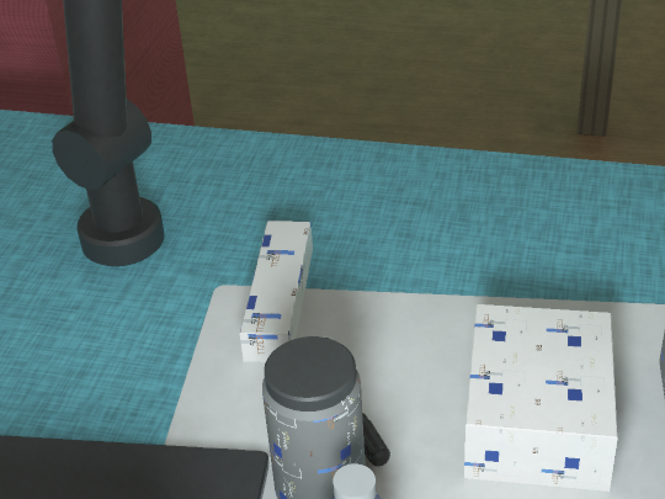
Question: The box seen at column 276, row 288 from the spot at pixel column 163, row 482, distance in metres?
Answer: Somewhere around 0.240 metres.

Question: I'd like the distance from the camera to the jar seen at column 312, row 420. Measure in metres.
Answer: That's 0.852 metres.

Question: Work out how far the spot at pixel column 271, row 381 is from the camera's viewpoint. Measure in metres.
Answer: Looks like 0.859 metres.

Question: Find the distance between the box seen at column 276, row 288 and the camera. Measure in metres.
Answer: Somewhere near 1.112 metres.

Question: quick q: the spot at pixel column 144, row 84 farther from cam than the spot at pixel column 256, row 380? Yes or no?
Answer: Yes

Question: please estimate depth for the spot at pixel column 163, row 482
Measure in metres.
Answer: About 0.959 metres.

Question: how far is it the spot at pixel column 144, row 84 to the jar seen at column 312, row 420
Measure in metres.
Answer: That's roughly 1.464 metres.

